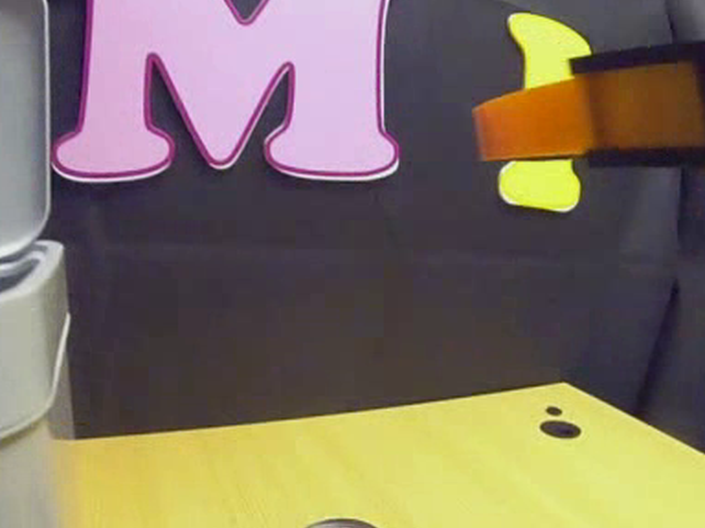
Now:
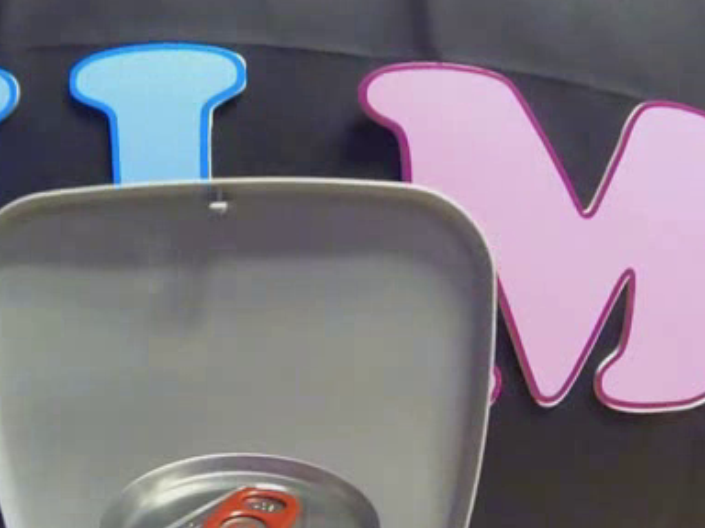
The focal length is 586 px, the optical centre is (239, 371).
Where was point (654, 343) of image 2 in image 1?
[319, 122]
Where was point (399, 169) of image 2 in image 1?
[84, 1]
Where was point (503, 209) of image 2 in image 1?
[170, 22]
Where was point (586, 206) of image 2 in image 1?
[245, 17]
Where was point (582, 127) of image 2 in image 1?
out of view
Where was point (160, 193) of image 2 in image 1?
out of view
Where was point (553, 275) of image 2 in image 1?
[216, 67]
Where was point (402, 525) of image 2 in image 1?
[0, 183]
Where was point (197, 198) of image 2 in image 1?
out of view
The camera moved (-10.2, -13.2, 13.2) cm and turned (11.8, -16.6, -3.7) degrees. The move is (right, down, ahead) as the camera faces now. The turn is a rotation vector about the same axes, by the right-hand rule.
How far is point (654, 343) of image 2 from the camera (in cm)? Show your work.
In image 1: (319, 122)
Lens distortion: too large to triangulate
Depth by eye: about 41.9 cm
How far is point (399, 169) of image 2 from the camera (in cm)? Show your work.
In image 1: (84, 1)
Lens distortion: too large to triangulate
Depth by eye: about 40.5 cm
